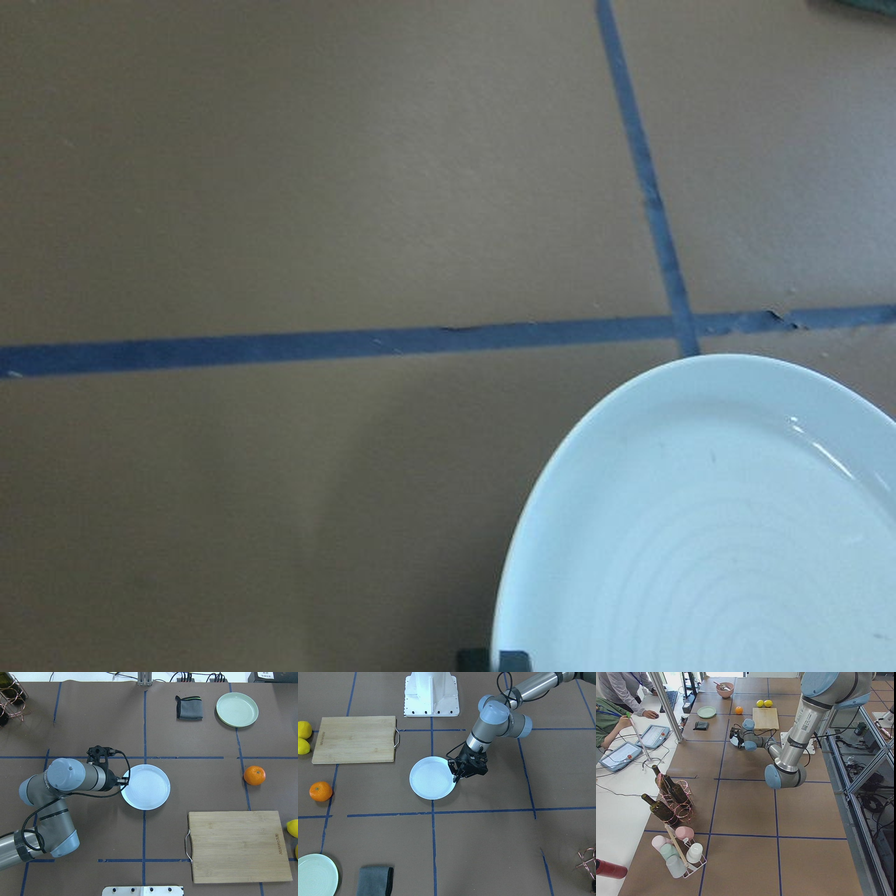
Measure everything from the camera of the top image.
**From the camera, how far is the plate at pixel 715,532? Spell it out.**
Twenty-two centimetres

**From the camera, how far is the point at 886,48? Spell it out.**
Thirty-six centimetres

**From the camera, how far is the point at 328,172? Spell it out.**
Twenty-four centimetres

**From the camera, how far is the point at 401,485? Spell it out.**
Twenty-one centimetres

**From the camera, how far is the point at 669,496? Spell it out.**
Twenty-two centimetres

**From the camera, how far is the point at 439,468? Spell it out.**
Twenty-two centimetres

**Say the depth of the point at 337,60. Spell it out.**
Twenty-five centimetres

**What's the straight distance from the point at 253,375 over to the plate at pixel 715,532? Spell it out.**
Sixteen centimetres

